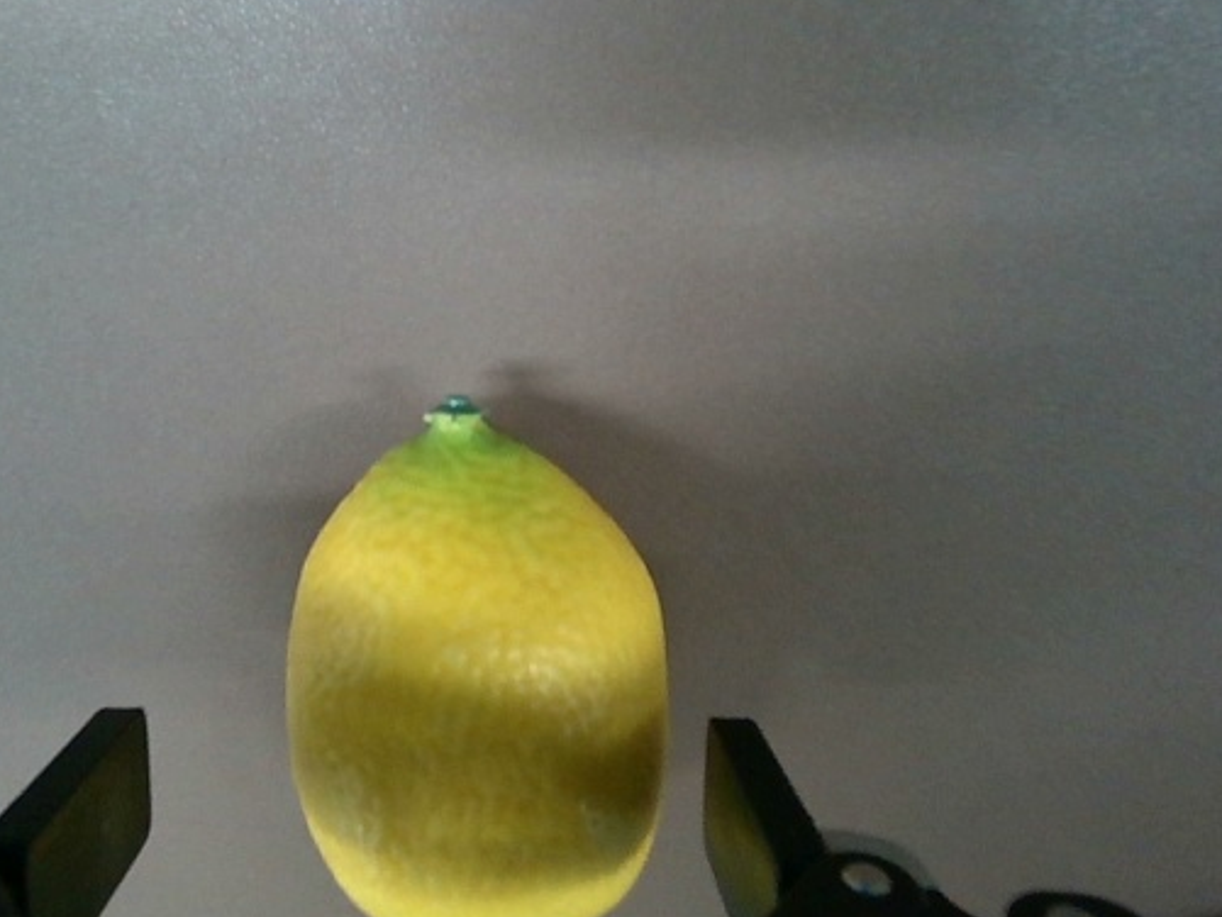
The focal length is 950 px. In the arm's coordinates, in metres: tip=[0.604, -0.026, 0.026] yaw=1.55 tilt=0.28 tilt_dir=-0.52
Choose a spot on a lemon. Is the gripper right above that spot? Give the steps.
Lemon: pixel (476, 674)
Spot straight below the gripper: (428, 762)
Offset right in the picture ~ 0.012 m
Offset up in the picture ~ 0.037 m
Picture right, in the arm's axes = (cos(yaw), sin(yaw)) = (cos(1.55), sin(1.55)) = (0.021, 1.000)
Picture up, in the arm's axes = (-sin(yaw), cos(yaw)) = (-1.000, 0.021)
Move = offset right * picture right + offset up * picture up = 0.012 * (0.021, 1.000) + 0.037 * (-1.000, 0.021) = (-0.037, 0.013) m
Goal = tip + move = (0.604, -0.026) + (-0.037, 0.013) = (0.567, -0.013) m
Length of the move = sqrt((-0.037)**2 + 0.013**2) = 0.039 m
Lined up (within 0.02 m)? 0.039 >= 0.02, so no
